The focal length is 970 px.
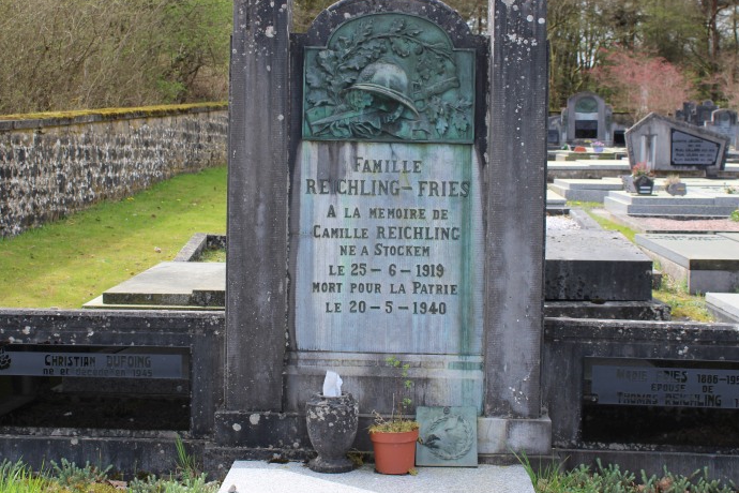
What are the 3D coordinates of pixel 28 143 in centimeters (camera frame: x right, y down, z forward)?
(-471, -143, 1325)

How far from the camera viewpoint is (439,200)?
16.6 ft

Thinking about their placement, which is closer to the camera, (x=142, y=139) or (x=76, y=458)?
(x=76, y=458)

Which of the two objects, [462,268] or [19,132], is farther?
[19,132]

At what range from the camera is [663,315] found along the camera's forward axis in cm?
785

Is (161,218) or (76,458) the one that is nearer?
(76,458)

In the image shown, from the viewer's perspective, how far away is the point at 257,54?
4903 millimetres

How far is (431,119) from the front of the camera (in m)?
5.03

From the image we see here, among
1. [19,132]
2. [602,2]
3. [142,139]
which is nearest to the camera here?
[19,132]

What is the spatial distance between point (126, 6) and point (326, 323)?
16955 mm

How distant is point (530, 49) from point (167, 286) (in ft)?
12.9

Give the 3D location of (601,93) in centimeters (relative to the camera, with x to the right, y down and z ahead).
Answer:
(1169, -771, 4963)

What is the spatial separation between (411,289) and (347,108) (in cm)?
100

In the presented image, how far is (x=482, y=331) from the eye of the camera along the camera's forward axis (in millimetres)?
5093

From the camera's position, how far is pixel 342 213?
5.07 meters

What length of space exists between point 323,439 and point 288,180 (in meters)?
1.32

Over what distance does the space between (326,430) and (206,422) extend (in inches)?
31.0

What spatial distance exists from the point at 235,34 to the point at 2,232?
8615 mm

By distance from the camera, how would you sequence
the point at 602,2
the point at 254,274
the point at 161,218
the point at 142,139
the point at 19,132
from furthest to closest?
1. the point at 602,2
2. the point at 142,139
3. the point at 161,218
4. the point at 19,132
5. the point at 254,274

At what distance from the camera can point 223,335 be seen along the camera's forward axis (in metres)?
5.11

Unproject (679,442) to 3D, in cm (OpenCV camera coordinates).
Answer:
(163, 103, 519)

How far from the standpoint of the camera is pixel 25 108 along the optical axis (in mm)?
15629

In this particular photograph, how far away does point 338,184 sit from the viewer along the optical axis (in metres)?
5.06
